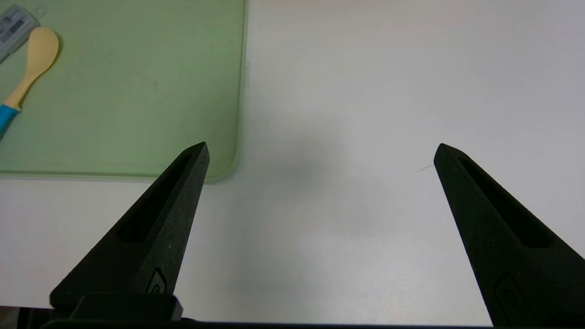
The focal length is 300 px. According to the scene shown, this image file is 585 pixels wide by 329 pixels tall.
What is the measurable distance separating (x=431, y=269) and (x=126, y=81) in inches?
15.62

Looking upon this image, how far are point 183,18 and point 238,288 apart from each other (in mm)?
318

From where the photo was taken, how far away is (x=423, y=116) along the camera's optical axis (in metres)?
0.319

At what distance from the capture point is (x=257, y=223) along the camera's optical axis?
31.5 cm

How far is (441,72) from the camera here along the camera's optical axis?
0.325 meters

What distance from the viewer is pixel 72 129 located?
1.128ft

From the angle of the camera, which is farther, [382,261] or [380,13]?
[380,13]

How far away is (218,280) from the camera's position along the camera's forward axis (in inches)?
12.21

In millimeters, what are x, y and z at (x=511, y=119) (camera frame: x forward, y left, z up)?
(312, -230, 49)

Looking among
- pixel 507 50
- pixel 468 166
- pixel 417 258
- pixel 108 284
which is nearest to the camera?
pixel 108 284

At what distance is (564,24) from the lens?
0.324 m

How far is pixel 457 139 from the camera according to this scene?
12.32 inches

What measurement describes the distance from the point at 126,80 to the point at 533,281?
0.399 meters

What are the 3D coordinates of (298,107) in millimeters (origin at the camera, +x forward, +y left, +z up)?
(330, -4, 66)

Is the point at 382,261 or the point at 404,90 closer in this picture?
the point at 382,261

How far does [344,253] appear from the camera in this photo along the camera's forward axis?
0.999 feet

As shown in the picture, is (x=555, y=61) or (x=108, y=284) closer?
(x=108, y=284)

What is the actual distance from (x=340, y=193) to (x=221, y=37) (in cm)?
22.8

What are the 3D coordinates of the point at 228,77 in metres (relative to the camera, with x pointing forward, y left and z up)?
(0.340, 0.077, 0.102)

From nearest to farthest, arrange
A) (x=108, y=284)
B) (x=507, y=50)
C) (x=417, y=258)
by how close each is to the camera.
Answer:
(x=108, y=284), (x=417, y=258), (x=507, y=50)

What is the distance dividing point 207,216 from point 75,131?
18.9cm

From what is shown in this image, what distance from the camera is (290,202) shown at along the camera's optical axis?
31.6 centimetres

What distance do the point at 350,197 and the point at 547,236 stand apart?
0.238 metres
